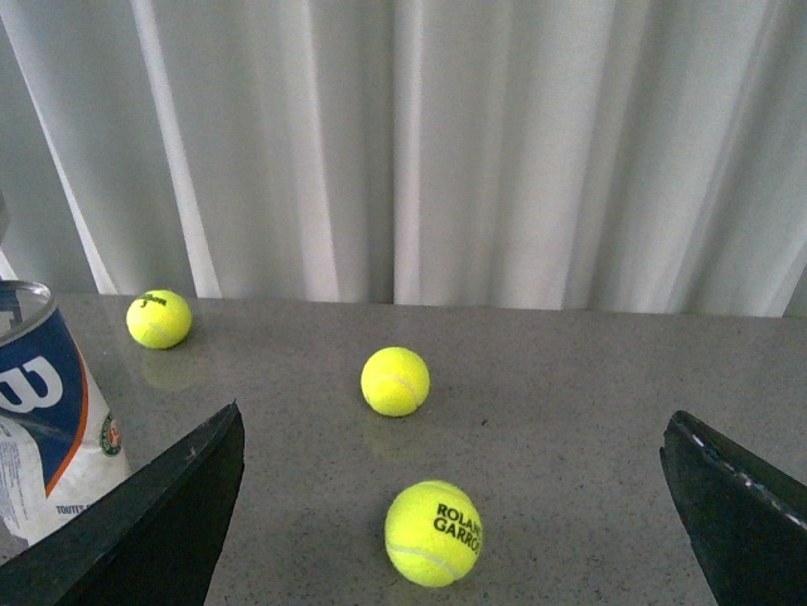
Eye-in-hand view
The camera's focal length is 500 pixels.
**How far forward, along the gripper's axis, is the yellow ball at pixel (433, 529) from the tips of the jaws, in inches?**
5.3 inches along the approach axis.

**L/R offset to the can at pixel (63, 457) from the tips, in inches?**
Should be 7.9 inches to the left.

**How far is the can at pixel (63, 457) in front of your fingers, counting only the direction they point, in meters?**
Approx. 0.124 meters.

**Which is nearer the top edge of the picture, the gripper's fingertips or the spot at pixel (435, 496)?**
The gripper's fingertips are nearer the top of the picture than the spot at pixel (435, 496).

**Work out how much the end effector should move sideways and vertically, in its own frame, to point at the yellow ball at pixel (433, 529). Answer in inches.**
The gripper should go 0.4 inches to the right and 8.5 inches down.

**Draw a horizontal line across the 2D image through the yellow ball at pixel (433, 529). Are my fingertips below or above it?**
The fingertips appear above the yellow ball at pixel (433, 529) in the 2D image.

